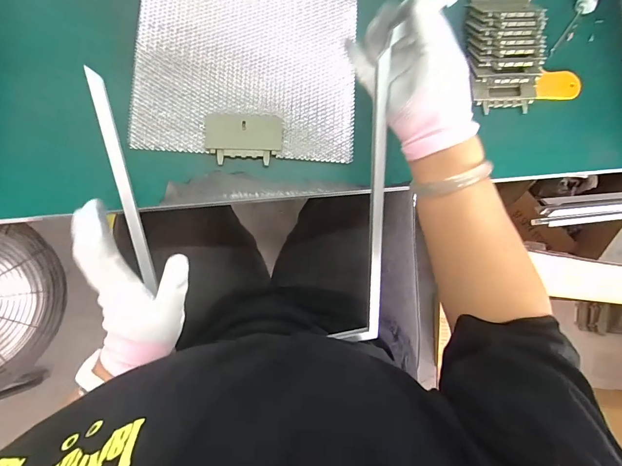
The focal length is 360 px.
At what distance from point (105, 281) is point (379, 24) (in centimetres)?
34.4

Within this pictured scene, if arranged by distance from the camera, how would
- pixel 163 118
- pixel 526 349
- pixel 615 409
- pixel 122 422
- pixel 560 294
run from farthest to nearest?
pixel 560 294
pixel 615 409
pixel 163 118
pixel 526 349
pixel 122 422

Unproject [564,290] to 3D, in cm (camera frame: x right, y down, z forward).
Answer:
(88.9, 20.2, 126.1)

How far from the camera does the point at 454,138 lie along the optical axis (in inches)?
12.64

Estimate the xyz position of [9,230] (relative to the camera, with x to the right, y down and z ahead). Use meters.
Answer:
(-0.709, -0.006, 0.847)

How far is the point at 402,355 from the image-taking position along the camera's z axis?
0.541m

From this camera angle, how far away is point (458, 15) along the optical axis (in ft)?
1.498

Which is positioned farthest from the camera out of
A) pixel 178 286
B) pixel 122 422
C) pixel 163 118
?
pixel 163 118

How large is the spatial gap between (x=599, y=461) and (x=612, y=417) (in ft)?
3.601

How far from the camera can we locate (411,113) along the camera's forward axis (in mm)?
329

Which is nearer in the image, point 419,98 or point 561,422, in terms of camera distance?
point 561,422

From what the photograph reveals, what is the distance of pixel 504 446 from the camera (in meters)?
0.237

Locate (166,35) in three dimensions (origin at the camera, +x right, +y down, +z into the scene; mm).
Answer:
(-164, -225, 410)

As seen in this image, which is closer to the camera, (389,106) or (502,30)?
(389,106)

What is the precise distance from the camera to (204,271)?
55.9cm

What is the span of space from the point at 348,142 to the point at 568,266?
1183 millimetres

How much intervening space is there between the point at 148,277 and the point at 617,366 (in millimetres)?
1273

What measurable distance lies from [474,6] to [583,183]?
75.5 centimetres

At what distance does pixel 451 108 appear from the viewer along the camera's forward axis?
32.3 centimetres

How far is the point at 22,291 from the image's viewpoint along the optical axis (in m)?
0.875

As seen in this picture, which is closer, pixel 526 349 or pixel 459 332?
pixel 526 349

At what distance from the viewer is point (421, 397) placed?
290 mm

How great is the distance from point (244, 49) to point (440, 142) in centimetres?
25.6
